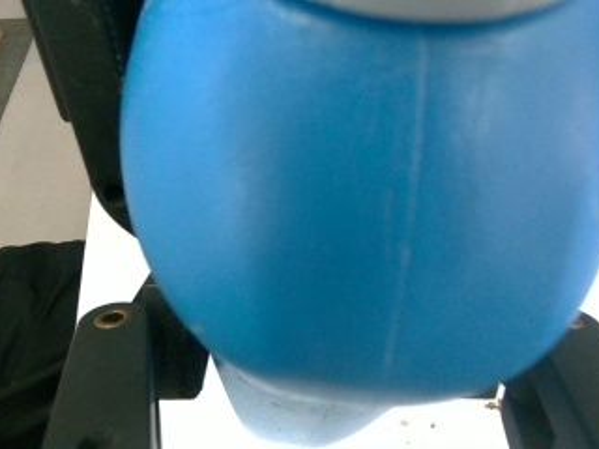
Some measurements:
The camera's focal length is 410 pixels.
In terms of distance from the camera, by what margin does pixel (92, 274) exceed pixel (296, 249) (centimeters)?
Approximately 20.2 centimetres
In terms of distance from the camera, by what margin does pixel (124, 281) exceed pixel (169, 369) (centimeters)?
Approximately 17.1 centimetres
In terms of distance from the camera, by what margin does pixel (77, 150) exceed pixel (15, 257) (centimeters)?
Approximately 81.1 centimetres
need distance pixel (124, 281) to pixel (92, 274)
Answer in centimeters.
Approximately 2.3 centimetres
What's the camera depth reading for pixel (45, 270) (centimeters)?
Approximately 36.8 centimetres
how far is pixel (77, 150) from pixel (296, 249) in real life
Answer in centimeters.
Approximately 133.2 centimetres
